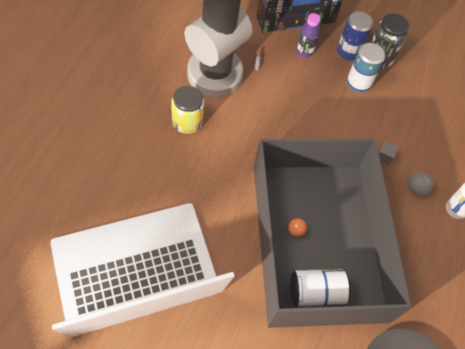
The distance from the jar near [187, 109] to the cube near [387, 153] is 48.4 cm.
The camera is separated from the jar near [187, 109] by 128.6 cm.
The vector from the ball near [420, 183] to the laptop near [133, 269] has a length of 67.0 cm.
